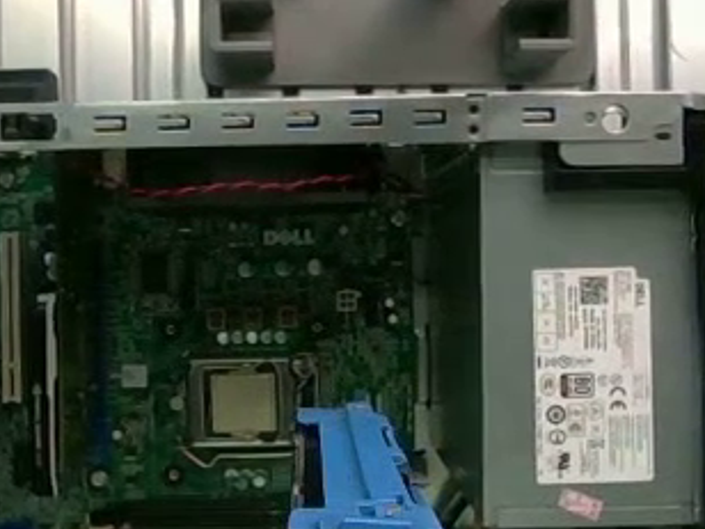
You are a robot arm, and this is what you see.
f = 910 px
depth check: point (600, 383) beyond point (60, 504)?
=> no
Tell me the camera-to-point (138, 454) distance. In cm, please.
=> approximately 46.1 centimeters
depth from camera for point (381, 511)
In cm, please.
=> approximately 16.4 centimeters
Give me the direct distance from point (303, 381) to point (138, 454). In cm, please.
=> approximately 9.3 centimeters
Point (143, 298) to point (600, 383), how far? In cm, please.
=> approximately 23.8 centimeters
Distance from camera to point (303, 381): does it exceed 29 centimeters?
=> yes
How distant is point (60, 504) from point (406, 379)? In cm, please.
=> approximately 18.9 centimeters
